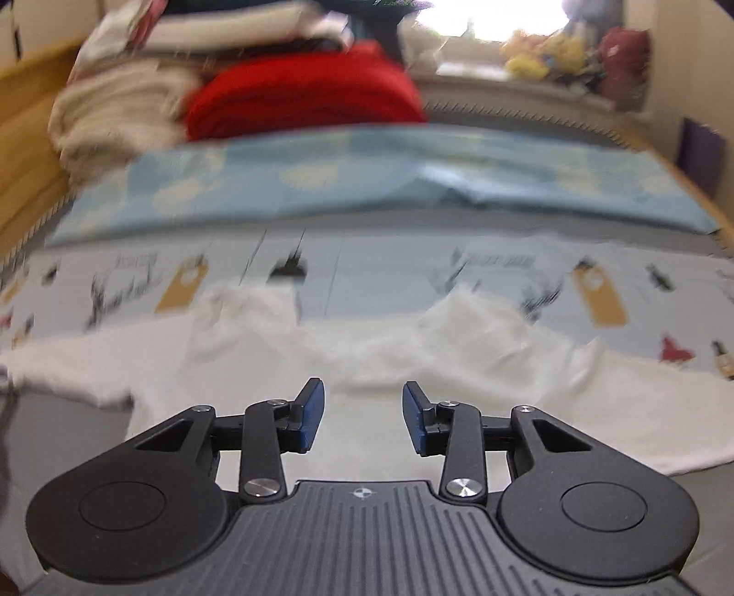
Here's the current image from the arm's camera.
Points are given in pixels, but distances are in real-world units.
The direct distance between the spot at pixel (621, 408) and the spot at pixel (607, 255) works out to 29 cm.
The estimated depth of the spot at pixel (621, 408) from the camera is 29 cm.
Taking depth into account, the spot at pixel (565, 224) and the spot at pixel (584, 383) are 34 cm apart.
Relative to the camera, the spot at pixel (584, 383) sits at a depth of 32 cm.
